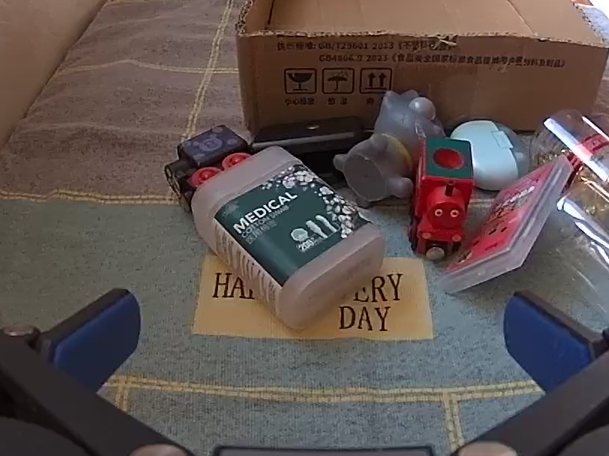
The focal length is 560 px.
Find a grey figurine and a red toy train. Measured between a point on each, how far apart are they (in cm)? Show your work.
Grey figurine: at (389, 147), depth ≈ 31.3 cm
Red toy train: at (442, 199), depth ≈ 27.8 cm
Gap across the image ≈ 3.6 cm
Depth gap = 31.3 − 27.8 = 3.5 cm
Total distance = √(gap across the image² + depth gap²) = √(3.6² + 3.5²) = 5.0 cm
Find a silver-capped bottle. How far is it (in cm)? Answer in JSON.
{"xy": [599, 158], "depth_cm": 30.7}
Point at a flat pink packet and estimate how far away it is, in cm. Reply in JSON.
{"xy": [502, 236], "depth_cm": 26.4}
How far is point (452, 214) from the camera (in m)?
0.28
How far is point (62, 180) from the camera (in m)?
0.34
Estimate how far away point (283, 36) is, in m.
0.33
